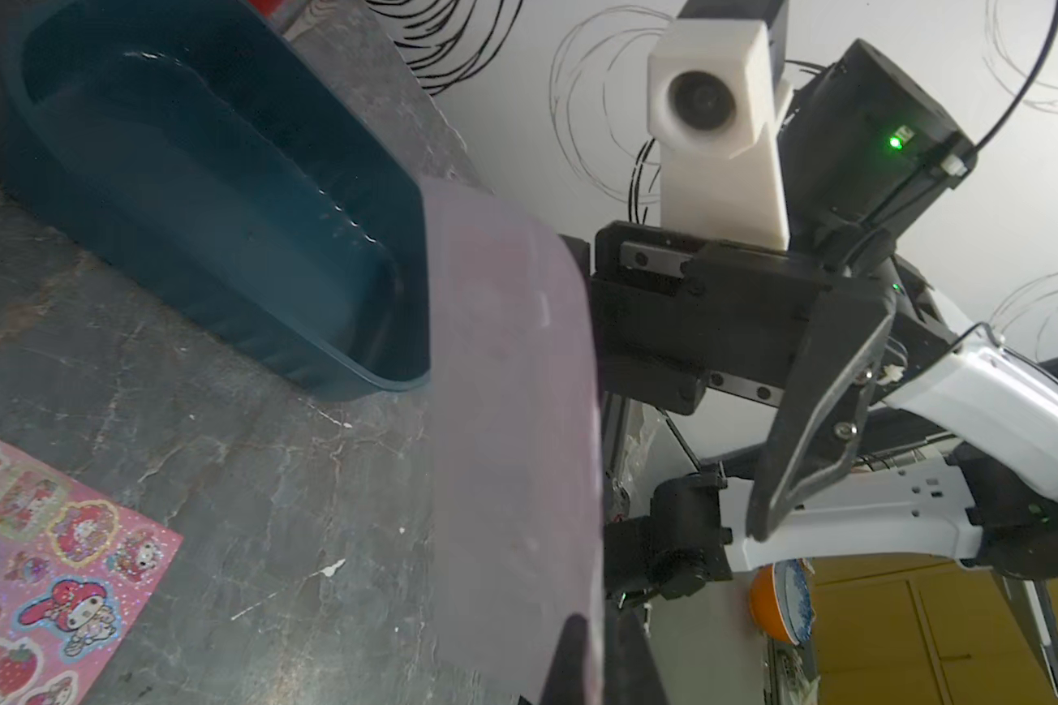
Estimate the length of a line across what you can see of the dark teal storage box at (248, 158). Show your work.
Physical span ~ 16.5 cm
Edges: (158, 295), (309, 68)
Apparent span = sqrt((309 - 158)**2 + (295 - 68)**2) = 273 px
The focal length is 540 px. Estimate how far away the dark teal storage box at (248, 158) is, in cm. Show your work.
Distance from the camera = focal length * physical span / apparent span = 540 * 16.5 / 273 = 32.6 cm
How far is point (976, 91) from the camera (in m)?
0.55
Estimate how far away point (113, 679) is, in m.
0.23
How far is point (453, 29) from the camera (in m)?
0.60
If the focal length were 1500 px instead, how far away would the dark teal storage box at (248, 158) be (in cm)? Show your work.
Distance from the camera = focal length * physical span / apparent span = 1500 * 16.5 / 273 = 90.7 cm
